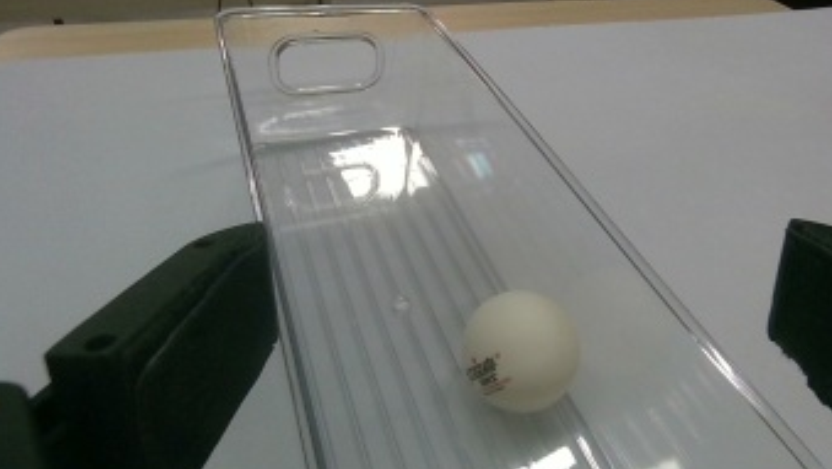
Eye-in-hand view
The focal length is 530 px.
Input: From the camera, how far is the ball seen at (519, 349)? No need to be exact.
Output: approximately 17 centimeters
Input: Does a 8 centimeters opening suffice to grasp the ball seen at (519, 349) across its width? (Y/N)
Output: Y
